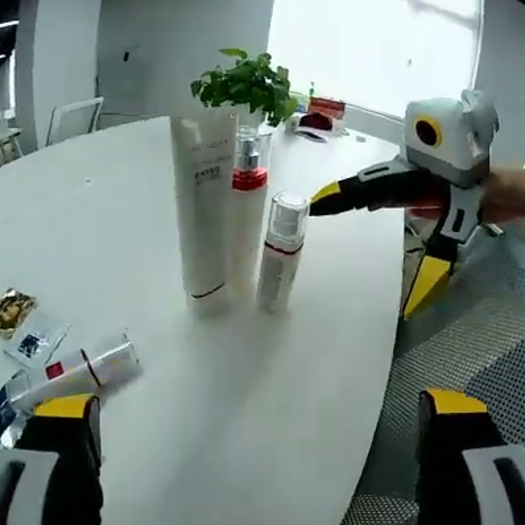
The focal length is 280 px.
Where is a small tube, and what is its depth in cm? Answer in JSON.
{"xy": [288, 214], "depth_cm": 21.3}
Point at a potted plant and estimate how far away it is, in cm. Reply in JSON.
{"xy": [256, 86], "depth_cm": 79.5}
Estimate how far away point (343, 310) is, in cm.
30.2
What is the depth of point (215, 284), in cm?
25.0
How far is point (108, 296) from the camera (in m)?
0.270
